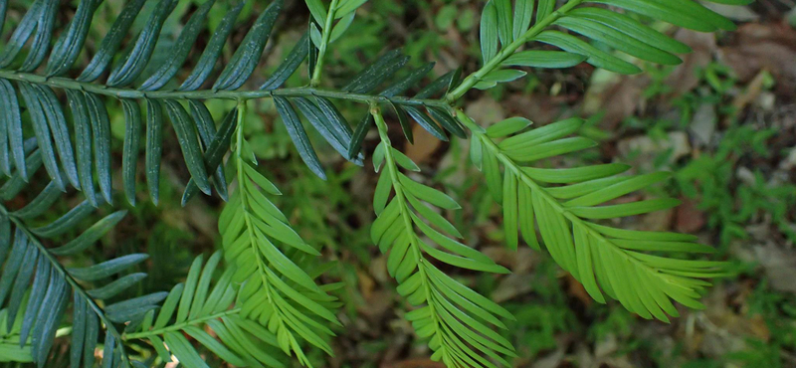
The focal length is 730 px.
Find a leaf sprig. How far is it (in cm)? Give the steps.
Pixel: (578, 217)
Endpoints: (457, 113), (701, 306)
Apparent size = √((701 - 457)² + (306 - 113)²) = 311 px
Real size ≈ 7.5 cm
Depth = focal length × real size / apparent size = 730 × 7.5 / 311 = 17.6 cm
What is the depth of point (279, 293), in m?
0.211
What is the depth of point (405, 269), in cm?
19.6
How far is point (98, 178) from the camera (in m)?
0.212
